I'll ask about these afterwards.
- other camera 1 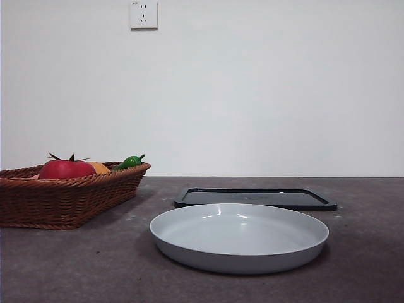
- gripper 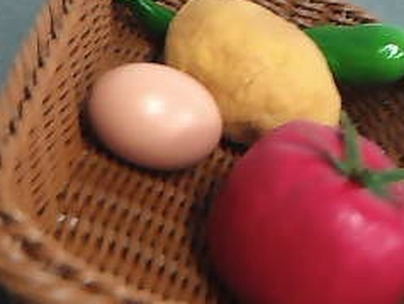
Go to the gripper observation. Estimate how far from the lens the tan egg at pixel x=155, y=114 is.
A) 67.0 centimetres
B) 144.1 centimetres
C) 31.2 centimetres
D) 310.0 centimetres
C
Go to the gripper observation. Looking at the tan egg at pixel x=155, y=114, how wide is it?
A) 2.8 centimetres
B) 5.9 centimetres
B
